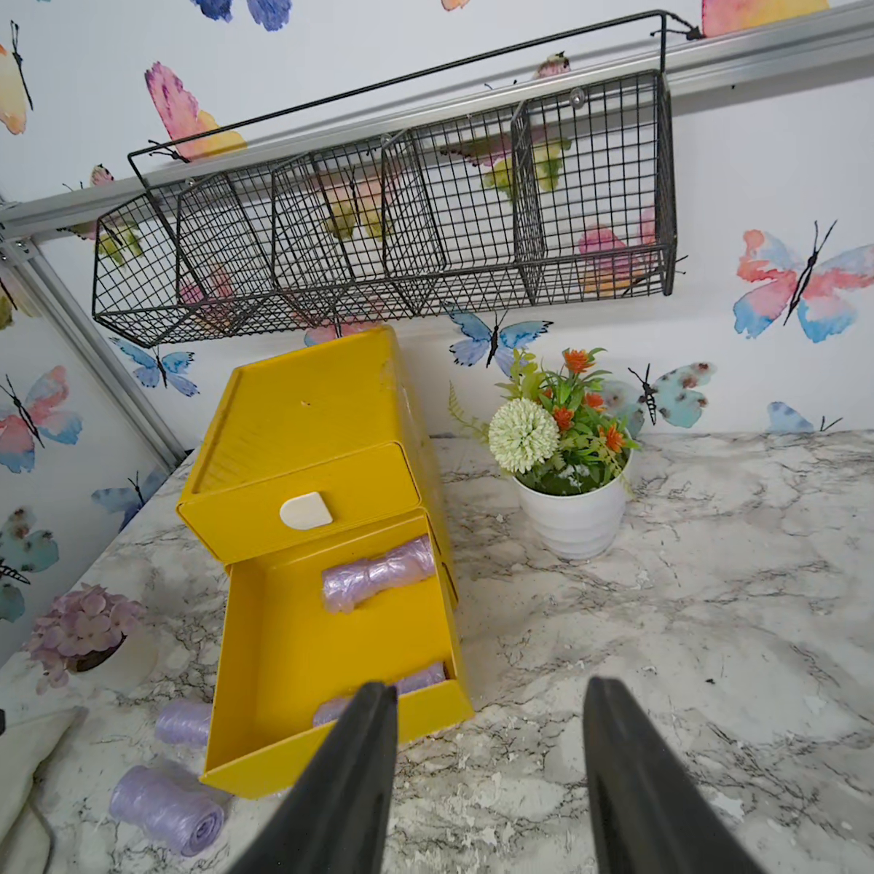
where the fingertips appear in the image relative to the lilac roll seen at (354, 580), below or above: below
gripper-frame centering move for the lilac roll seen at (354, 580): left by 11 cm; down by 22 cm
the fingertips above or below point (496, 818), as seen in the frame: above
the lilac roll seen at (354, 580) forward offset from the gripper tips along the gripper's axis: 27 cm
